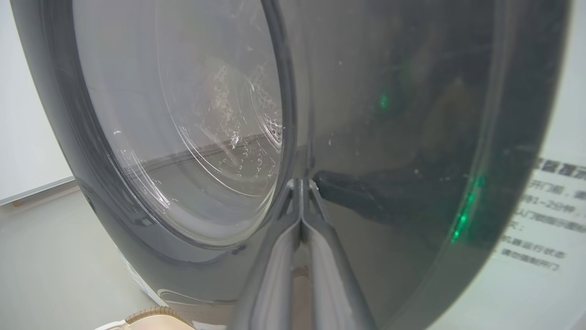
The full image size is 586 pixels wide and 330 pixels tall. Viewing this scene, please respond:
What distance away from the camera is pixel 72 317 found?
1.573 feet

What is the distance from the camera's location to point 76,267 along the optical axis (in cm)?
60.8

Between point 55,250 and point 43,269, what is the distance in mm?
89

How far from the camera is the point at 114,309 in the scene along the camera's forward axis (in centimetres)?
50.5

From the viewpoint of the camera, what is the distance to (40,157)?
30.18 inches

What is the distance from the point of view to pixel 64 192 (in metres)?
0.916

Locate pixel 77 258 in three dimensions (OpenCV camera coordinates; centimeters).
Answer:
(-63.7, 22.2, 64.0)

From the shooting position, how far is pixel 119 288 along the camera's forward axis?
556 millimetres

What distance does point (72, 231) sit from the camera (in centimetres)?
75.1

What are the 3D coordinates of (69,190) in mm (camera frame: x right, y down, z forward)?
(-957, 32, 930)

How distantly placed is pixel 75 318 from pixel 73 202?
2.135 feet

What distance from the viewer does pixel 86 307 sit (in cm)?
50.6

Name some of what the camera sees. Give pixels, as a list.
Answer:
- washing machine door (389,114)
